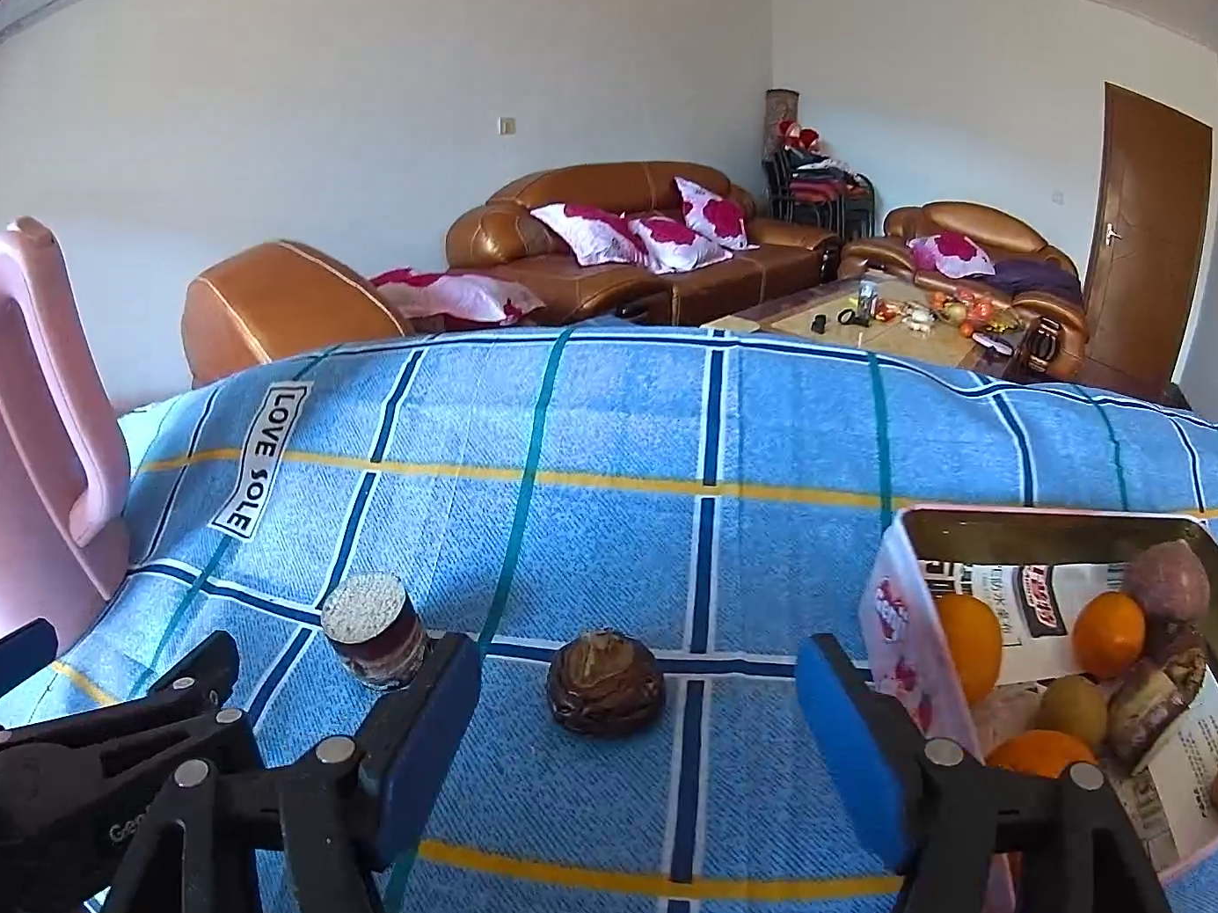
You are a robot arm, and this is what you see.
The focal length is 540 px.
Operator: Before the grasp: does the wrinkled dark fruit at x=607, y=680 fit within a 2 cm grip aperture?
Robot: No.
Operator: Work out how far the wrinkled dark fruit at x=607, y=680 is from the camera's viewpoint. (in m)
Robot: 0.154 m.
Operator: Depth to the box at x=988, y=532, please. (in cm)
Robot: 18.2 cm.
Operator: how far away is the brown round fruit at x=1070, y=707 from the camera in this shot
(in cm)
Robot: 12.6 cm.
